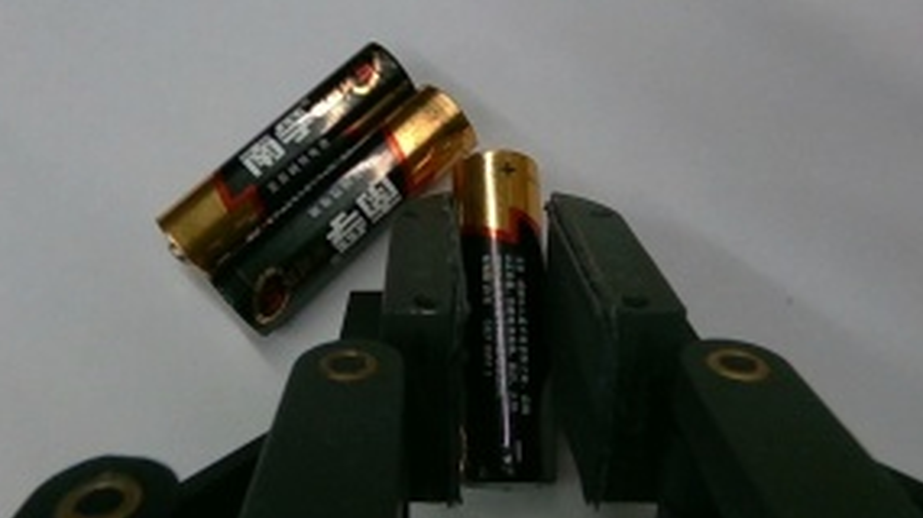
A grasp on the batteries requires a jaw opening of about 11 millimeters.
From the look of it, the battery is 89 millimeters from the camera.
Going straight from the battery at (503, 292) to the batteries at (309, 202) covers 41 millimeters.
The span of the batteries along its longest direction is 48 millimeters.
